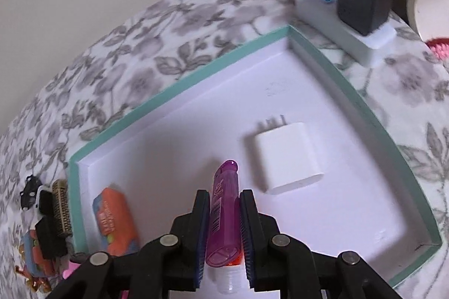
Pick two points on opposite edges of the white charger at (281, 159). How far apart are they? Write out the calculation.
Real size ~ 4.0 cm
Endpoints: (260, 165), (317, 150)
Size in pixels = sqrt((317 - 260)**2 + (165 - 150)**2) = 59 px
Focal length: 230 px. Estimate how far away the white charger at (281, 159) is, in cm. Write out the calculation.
Depth = focal length * real size / size in pixels = 230 * 4.0 / 59 = 15.6 cm
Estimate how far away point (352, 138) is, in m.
0.163
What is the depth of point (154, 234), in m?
0.188
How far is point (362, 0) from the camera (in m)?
0.135
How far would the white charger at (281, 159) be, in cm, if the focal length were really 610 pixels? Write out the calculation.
Depth = focal length * real size / size in pixels = 610 * 4.0 / 59 = 41.4 cm
